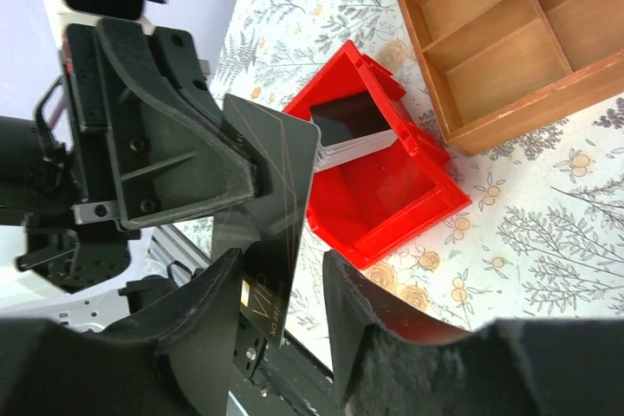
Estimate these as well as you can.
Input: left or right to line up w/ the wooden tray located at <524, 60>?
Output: Right
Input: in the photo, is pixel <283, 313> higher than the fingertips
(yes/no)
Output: No
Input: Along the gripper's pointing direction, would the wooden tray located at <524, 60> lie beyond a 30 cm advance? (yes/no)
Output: No
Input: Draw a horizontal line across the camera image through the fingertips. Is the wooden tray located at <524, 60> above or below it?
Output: Above
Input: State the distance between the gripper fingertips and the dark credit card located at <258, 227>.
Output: ~0.7 in
